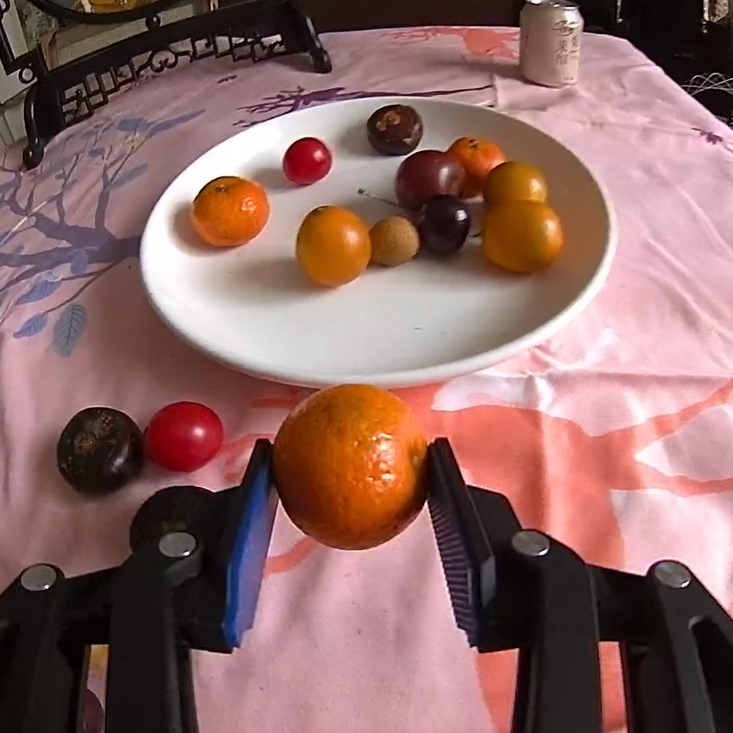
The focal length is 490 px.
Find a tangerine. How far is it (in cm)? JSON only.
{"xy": [351, 450], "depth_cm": 10.2}
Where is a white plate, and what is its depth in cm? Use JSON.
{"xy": [430, 318], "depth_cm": 22.1}
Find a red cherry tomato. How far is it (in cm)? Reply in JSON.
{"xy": [185, 433], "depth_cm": 17.7}
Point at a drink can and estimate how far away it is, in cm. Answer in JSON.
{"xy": [552, 27], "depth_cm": 37.4}
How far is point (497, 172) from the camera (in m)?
0.246
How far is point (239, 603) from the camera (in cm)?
7.0
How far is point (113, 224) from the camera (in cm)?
32.6
